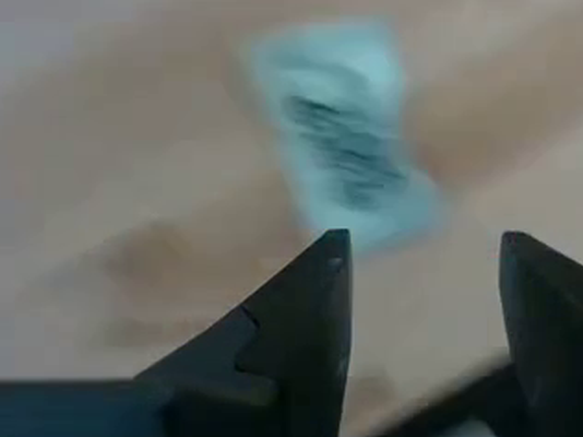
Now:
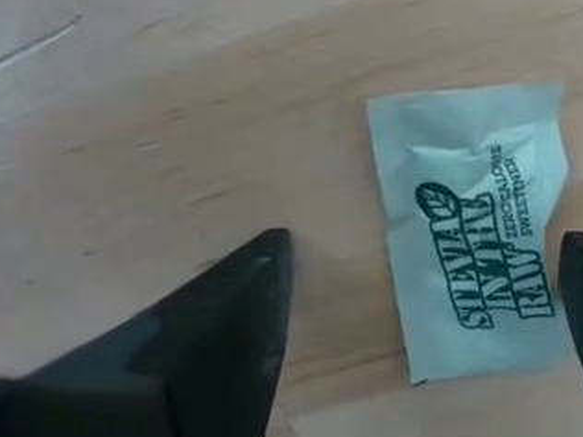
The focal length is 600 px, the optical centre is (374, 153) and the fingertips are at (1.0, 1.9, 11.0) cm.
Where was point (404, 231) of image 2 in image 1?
[293, 140]
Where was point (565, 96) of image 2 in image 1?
[386, 25]
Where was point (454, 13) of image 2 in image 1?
out of view
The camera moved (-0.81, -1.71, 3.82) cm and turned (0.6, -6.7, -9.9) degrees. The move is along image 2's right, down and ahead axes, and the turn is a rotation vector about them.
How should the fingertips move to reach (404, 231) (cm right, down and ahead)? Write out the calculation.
Match in image 1: (293, 140)
Lens distortion: small
Without the rotation = (293, 140) rotated by (-0.6, 6.7, 9.9) degrees = (366, 139)
Parallax in y = 139 - 231 = -92 px
Pixels from centre = 139 - 153 = -14 px
Depth = (focal length × move down - pixels from centre × move ahead) / parallax = (600 × (-1.71) - (-14) × 3.82) / (-92) = (-1026 - (-53.48)) / (-92) = -972.52 / (-92) = 10.6 cm
Right of the camera = (x - centre x) × depth / focal length = (404 - 374) × 10.6 / 600 = 0.5 cm
Down from the camera = (y - centre y) × depth / focal length = (231 - 153) × 10.6 / 600 = 1.4 cm
Offset = (right, down, depth) - fingertips = (0.5, 1.4, 10.6) - (1.0, 1.9, 11.0) = (-0.5, -0.5, -0.4) cm
Between the fingers? yes
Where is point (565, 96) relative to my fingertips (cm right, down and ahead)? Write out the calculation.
Match in image 1: (386, 25)
Lens distortion: small
Without the rotation = (386, 25) rotated by (-0.6, 6.7, 9.9) degrees = (478, 40)
Parallax in x = 478 - 565 = -87 px
Pixels from centre = 478 - 374 = 104 px
Depth = (focal length × move right - pixels from centre × move ahead) / parallax = (600 × (-0.81) - 104 × 3.82) / (-87) = (-486 - 397.28) / (-87) = -883.28 / (-87) = 10.2 cm
Right of the camera = (x - centre x) × depth / focal length = (565 - 374) × 10.2 / 600 = 3.2 cm
Down from the camera = (y - centre y) × depth / focal length = (96 - 153) × 10.2 / 600 = -1.0 cm
Offset = (right, down, depth) - fingertips = (3.2, -1.0, 10.2) - (1.0, 1.9, 11.0) = (2.2, -2.9, -0.8) cm
Between the fingers? no
